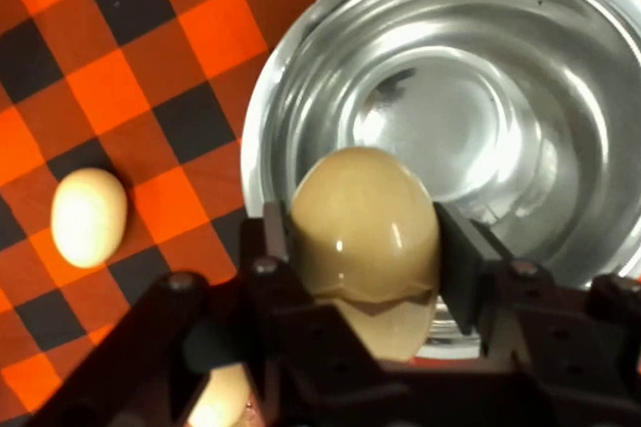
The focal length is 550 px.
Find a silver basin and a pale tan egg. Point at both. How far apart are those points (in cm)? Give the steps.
Silver basin: at (483, 60), depth ~ 30.1 cm
Pale tan egg: at (362, 210), depth ~ 14.9 cm
Gap across the image ~ 12.0 cm
Depth gap = 30.1 - 14.9 = 15.2 cm
Total distance = sqrt(gap across the image**2 + depth gap**2) = sqrt(12.0**2 + 15.2**2) = 19.4 cm
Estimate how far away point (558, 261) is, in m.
0.297
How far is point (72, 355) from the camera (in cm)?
40.6
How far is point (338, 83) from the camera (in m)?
0.299
